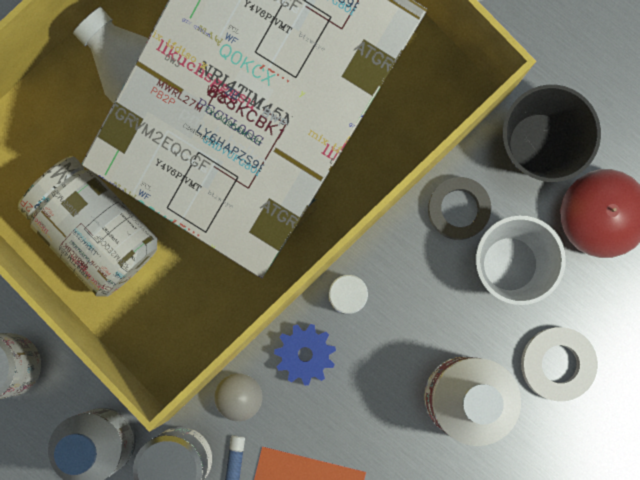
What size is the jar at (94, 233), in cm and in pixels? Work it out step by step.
Physical size ~ 10.9 cm
Opposite edges: (40, 177), (133, 274)
Size in pixels = sqrt((133 - 40)**2 + (274 - 177)**2) = 134 px
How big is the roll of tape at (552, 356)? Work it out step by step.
Physical size ~ 6.3 cm
Opposite edges: (533, 337), (586, 391)
Size in pixels = sqrt((586 - 533)**2 + (391 - 337)**2) = 76 px
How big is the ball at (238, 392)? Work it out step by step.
Physical size ~ 3.8 cm
Opposite edges: (238, 373), (238, 420)
Size in pixels = 420 - 373 = 47 px
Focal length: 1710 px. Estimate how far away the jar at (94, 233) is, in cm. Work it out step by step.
Depth = focal length * physical size / size in pixels = 1710 * 10.9 / 134 = 139.1 cm
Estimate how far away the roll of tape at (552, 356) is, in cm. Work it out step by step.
Depth = focal length * physical size / size in pixels = 1710 * 6.3 / 76 = 141.8 cm
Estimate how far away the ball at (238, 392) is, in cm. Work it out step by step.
Depth = focal length * physical size / size in pixels = 1710 * 3.8 / 47 = 138.3 cm
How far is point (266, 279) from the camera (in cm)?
144.0
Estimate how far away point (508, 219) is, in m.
1.366
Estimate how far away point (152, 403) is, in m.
1.384
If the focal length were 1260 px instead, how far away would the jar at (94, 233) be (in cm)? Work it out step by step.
Depth = focal length * physical size / size in pixels = 1260 * 10.9 / 134 = 102.5 cm
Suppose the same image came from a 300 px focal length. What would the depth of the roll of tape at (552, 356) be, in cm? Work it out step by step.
Depth = focal length * physical size / size in pixels = 300 * 6.3 / 76 = 24.9 cm
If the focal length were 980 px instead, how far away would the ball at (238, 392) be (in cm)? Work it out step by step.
Depth = focal length * physical size / size in pixels = 980 * 3.8 / 47 = 79.2 cm
